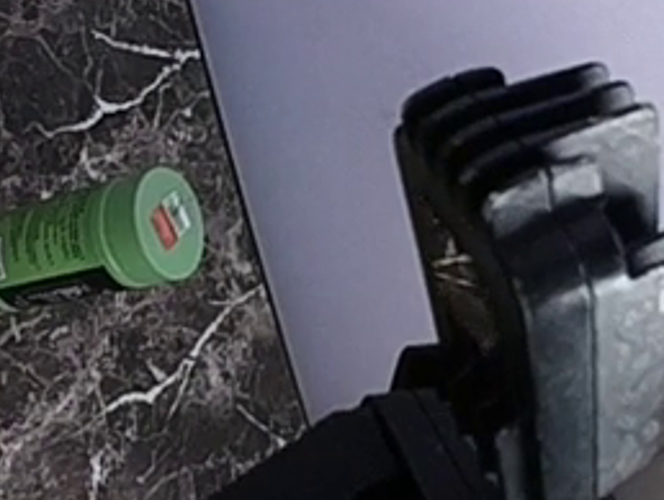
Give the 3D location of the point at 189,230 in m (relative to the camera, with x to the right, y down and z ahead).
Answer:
(-0.063, -0.009, 0.389)

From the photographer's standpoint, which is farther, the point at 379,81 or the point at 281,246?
the point at 281,246

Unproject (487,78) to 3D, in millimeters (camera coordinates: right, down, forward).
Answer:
(17, -19, 96)

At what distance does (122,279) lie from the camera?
0.372 m

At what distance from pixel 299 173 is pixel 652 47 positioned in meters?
0.285

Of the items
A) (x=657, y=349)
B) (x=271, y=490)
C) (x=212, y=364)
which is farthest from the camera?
(x=212, y=364)

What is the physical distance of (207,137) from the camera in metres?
0.610

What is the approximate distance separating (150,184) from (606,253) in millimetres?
306

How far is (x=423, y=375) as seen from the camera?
0.571ft

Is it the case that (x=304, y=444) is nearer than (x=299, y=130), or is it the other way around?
(x=304, y=444)

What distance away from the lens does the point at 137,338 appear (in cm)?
50.7

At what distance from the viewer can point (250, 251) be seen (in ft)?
2.112

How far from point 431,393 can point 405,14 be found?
50.9 centimetres

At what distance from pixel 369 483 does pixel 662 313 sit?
0.075 m

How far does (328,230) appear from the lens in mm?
697

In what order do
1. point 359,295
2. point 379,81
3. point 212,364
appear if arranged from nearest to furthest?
point 212,364 < point 379,81 < point 359,295

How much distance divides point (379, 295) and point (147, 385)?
24.1 centimetres

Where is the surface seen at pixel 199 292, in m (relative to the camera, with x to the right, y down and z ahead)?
(-0.087, 0.027, 0.574)

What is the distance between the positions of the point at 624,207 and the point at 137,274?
303mm

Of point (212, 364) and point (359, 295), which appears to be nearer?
point (212, 364)

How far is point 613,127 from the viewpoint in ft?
0.287

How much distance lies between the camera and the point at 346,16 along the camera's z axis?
0.647m

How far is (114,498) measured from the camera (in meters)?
0.474
